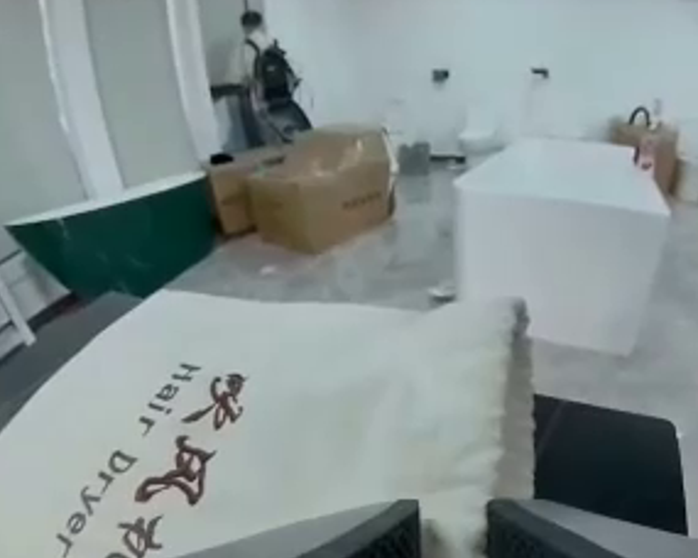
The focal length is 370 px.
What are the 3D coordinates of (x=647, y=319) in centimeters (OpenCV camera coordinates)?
(129.1, 15.4, 127.7)

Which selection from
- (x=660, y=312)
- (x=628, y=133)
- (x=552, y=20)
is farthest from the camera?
(x=552, y=20)

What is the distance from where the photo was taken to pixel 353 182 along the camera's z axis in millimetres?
2424

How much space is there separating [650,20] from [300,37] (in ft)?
11.64

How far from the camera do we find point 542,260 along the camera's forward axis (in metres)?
1.20

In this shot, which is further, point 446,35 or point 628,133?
point 446,35

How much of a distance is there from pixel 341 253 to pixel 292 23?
2.85 meters

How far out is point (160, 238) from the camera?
7.438 feet

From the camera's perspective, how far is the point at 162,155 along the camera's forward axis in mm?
2989

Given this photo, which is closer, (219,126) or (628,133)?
(628,133)

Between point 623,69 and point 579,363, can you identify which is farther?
point 623,69

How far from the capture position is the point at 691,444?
28.89 inches

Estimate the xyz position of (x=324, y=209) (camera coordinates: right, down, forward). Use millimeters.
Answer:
(-154, -426, 2322)

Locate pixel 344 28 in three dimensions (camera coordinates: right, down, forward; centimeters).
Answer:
(-19.0, -303.1, 421.4)

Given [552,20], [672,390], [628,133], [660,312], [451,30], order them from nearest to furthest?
[672,390], [660,312], [628,133], [552,20], [451,30]

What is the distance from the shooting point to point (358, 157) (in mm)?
2412

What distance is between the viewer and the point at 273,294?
6.535ft

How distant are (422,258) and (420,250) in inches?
4.18

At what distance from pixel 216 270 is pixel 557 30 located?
3948 millimetres

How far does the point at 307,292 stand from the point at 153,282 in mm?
1057

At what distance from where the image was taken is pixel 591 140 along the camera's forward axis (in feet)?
11.12

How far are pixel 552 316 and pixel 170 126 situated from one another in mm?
3158

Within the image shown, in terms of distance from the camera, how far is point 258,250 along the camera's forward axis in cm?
256.5
